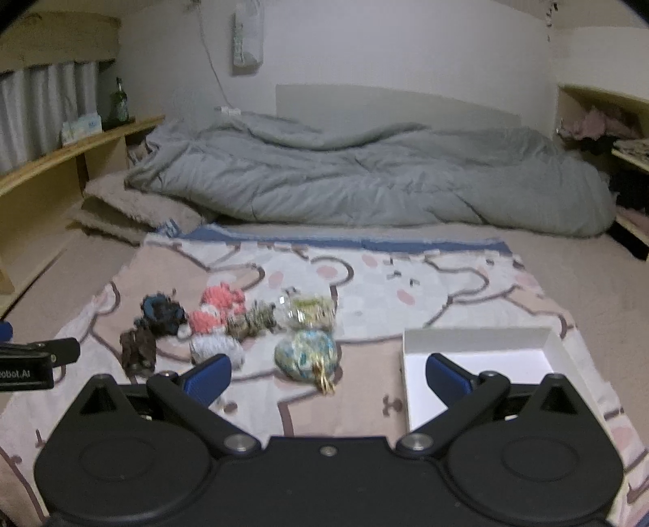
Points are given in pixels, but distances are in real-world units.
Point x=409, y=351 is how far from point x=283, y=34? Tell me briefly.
Somewhere around 1304 mm.
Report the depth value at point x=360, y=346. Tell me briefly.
About 458 mm.
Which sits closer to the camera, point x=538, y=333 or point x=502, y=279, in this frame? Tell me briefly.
point x=538, y=333
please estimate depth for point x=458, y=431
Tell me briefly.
Close to 59 mm.
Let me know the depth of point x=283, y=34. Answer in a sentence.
I'd estimate 950 mm.
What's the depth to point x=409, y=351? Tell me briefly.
About 437 mm.
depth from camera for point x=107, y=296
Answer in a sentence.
The depth is 496 mm.
